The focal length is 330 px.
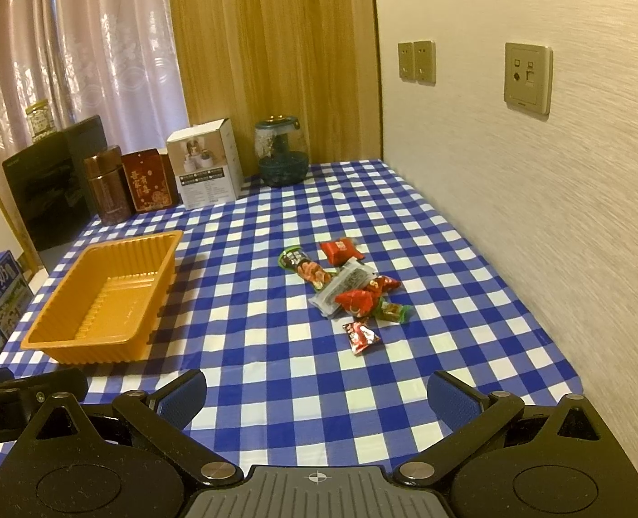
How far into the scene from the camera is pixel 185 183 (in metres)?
0.758

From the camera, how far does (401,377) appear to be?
0.341 meters

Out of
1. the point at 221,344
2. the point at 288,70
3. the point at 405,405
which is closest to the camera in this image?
the point at 405,405

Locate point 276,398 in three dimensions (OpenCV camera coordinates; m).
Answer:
(-0.045, 0.146, 0.334)

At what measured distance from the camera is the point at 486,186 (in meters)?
0.475

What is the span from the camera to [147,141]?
1.575 m

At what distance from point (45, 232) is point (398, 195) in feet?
3.834

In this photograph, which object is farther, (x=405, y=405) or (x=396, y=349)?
(x=396, y=349)

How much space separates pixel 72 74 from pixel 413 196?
1.814 meters

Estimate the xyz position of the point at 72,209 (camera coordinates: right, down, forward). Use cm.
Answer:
(-82.5, -18.9, 91.4)

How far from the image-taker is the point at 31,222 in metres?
0.889

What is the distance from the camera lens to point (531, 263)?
39.1 cm

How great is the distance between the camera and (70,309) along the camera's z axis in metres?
0.452

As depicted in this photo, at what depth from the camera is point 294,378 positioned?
1.167 feet

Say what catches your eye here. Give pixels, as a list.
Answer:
- empty orange plastic tray (46, 336)

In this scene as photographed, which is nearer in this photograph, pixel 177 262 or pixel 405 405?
pixel 405 405

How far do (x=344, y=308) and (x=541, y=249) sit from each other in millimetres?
267

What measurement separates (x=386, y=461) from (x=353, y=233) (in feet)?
1.367
